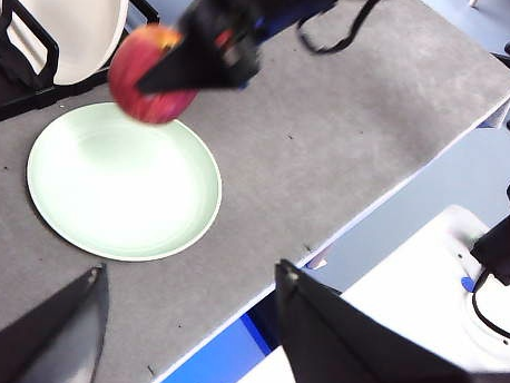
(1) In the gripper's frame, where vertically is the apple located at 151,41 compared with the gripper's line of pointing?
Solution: Up 3.3 cm.
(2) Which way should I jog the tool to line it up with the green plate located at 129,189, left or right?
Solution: Left.
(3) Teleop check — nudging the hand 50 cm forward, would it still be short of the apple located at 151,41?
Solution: Nope.
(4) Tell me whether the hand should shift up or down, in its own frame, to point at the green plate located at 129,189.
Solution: Down.
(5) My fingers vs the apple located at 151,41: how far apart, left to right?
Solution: Left 3.2 cm.
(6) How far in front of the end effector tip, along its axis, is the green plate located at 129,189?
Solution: 38.0 cm.
